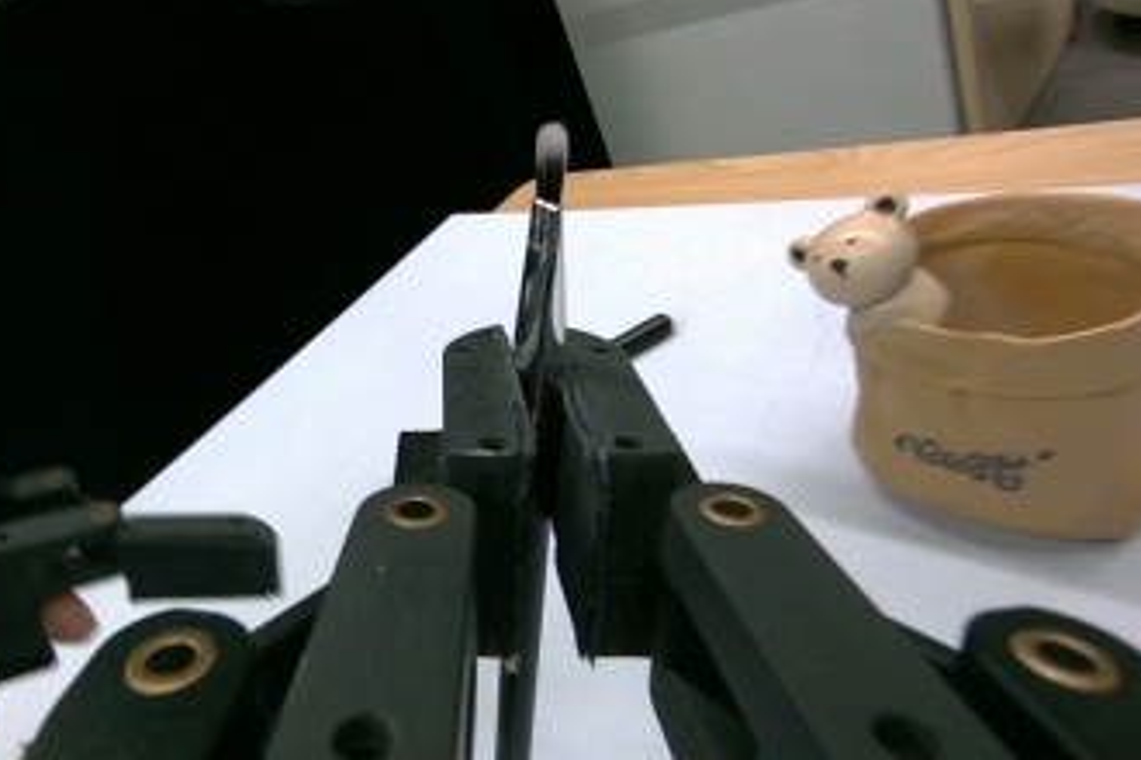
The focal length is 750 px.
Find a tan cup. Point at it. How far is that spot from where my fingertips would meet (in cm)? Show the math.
Where the fingertips would meet: at (520, 389), depth ≈ 11.2 cm
Tan cup: at (1021, 405), depth ≈ 18.8 cm
Ahead = object depth − fingertip depth = 18.8 − 11.2 = 7.6 cm
Right of the fingertips ≈ 13.2 cm
Down from the fingertips ≈ 0.9 cm
Distance = √(ahead² + right² + down²) = √(7.6² + 13.2² + 0.9²) = 15.3 cm
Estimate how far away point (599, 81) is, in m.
1.67
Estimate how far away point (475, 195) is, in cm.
169.8
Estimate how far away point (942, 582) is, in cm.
21.9
